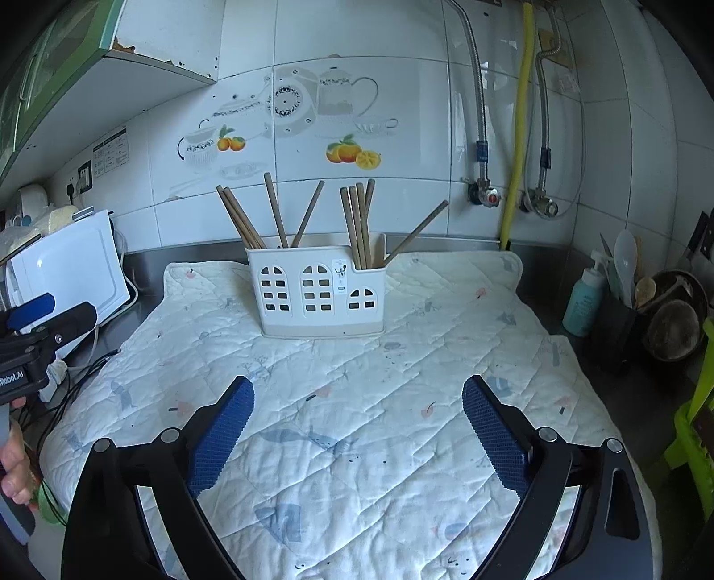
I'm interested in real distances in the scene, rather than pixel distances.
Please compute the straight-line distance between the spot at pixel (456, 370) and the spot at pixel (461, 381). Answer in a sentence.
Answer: The distance is about 21 mm.
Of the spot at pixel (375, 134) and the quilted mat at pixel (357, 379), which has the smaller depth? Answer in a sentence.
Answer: That's the quilted mat at pixel (357, 379).
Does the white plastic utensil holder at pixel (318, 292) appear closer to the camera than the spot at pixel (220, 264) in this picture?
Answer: yes
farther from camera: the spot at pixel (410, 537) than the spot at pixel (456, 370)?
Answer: no
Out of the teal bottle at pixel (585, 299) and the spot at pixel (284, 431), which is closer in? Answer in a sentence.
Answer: I'd say the spot at pixel (284, 431).
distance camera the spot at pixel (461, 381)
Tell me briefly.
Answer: Estimated at 319 mm.
